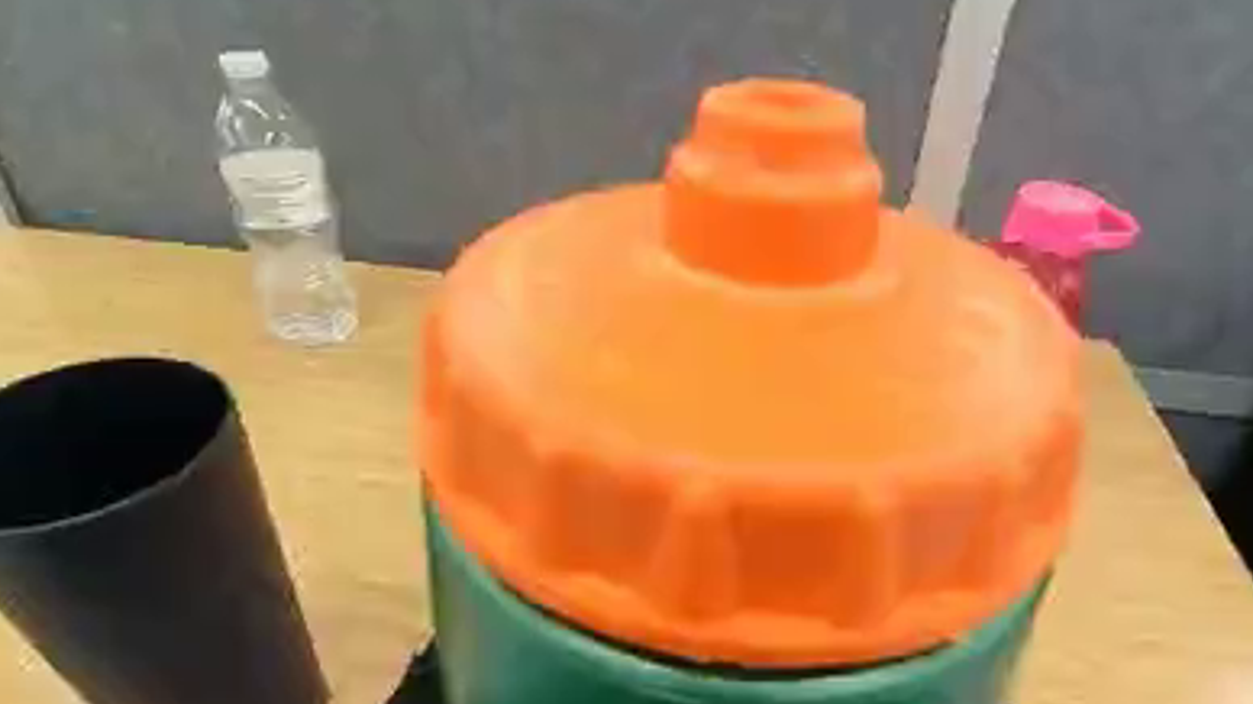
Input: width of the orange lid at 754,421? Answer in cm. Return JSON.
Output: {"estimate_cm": 5.5}
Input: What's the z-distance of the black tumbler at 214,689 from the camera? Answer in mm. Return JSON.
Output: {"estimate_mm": 285}
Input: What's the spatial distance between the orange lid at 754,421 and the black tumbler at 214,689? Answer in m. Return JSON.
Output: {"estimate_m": 0.304}
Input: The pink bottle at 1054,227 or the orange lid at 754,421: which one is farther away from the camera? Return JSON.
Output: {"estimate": "pink bottle"}
